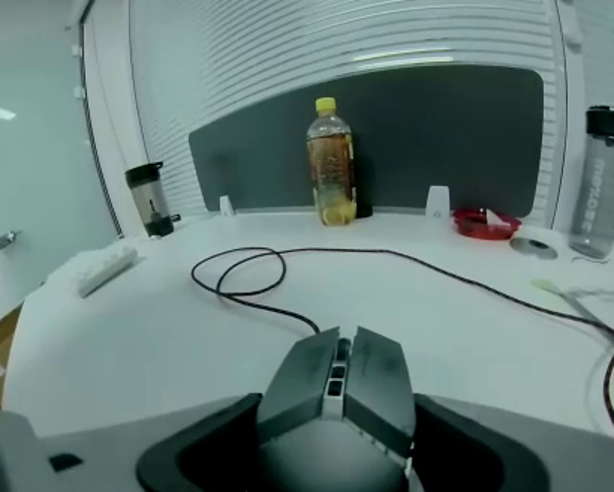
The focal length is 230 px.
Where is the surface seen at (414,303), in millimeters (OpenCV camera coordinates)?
(89, 46, 169)

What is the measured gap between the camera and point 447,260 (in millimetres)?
228

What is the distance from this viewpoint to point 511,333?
0.12 metres

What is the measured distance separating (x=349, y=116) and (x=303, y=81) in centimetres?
16.1

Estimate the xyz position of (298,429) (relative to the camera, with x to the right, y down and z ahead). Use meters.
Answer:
(-0.005, 0.071, 0.070)

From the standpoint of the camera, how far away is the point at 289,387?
0.09 m

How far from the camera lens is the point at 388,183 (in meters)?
0.40

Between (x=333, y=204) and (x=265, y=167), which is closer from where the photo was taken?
(x=333, y=204)

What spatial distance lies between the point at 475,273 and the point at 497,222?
5.92 inches

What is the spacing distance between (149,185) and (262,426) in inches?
26.32

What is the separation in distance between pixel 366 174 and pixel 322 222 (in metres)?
0.12

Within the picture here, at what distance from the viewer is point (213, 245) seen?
40.5 cm

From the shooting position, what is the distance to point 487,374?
0.09 metres

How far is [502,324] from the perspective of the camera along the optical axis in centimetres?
12.5

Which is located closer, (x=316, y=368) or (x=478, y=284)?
(x=316, y=368)

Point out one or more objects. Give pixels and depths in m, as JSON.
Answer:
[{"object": "dark grey computer mouse", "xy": [331, 473], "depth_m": 0.055}]

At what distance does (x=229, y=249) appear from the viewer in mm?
364

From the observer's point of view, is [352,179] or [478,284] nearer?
[478,284]
